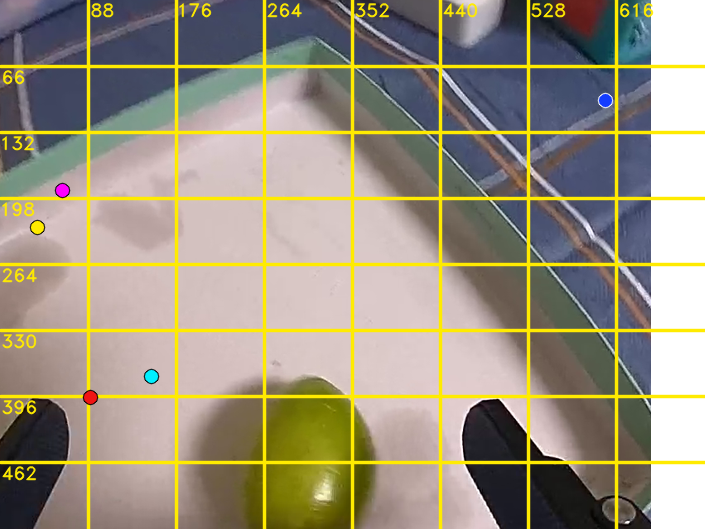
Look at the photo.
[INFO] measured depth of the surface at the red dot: 17cm
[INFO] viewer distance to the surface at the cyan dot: 17cm
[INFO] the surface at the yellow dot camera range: 21cm
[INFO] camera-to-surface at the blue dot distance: 25cm
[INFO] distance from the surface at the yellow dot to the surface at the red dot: 9cm
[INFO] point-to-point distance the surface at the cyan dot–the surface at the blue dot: 27cm
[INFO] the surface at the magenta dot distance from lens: 21cm
